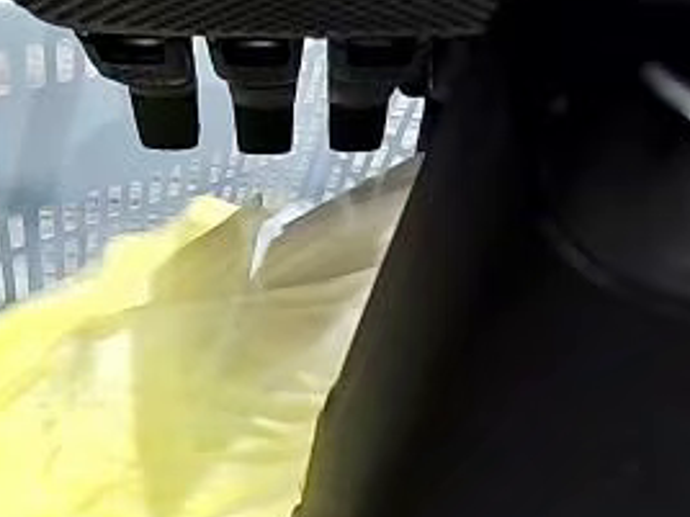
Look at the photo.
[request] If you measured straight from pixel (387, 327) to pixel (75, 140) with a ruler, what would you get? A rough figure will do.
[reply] roughly 0.34 metres
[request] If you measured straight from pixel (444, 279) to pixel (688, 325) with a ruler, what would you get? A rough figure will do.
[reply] roughly 0.02 metres
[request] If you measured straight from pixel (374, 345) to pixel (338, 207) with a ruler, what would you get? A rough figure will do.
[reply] roughly 0.09 metres
